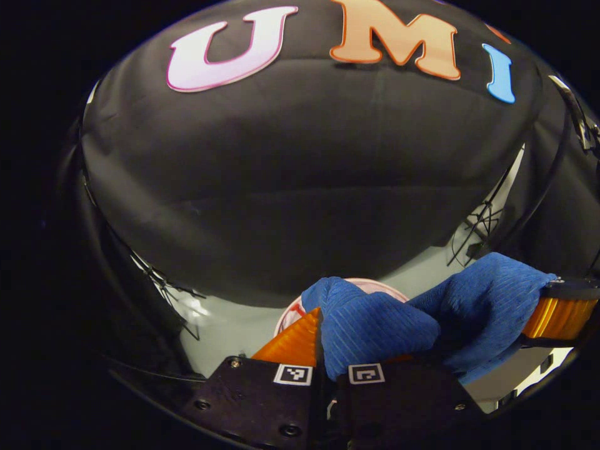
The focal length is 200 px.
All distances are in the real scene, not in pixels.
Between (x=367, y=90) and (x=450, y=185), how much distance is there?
0.331 m

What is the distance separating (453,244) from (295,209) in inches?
43.55

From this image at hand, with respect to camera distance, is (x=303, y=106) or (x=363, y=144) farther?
(x=363, y=144)

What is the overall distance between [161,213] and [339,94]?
0.558 meters

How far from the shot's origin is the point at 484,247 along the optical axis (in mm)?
837

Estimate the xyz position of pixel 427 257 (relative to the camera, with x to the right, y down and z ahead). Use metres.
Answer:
(0.736, 0.219, 0.979)

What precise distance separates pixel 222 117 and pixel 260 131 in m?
0.096

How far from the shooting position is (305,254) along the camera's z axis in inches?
25.89

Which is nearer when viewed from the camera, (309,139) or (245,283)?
(309,139)

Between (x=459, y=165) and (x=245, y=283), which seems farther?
(x=245, y=283)

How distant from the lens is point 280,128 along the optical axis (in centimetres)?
36.8

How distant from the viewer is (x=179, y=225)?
51.1 cm

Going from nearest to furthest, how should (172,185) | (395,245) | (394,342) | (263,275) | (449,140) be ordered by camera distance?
(394,342)
(449,140)
(172,185)
(395,245)
(263,275)

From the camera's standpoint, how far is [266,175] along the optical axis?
1.456 feet

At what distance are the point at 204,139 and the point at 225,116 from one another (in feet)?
0.239

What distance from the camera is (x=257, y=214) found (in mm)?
517

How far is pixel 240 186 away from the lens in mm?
457

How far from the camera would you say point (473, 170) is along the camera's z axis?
34.0 centimetres

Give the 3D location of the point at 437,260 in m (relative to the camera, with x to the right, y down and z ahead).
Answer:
(0.797, 0.238, 0.953)

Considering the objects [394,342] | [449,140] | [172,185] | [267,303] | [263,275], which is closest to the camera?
[394,342]

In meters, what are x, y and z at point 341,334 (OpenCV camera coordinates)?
(0.020, 0.068, 0.091)

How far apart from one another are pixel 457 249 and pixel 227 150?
1.330 metres

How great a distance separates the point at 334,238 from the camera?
609 mm
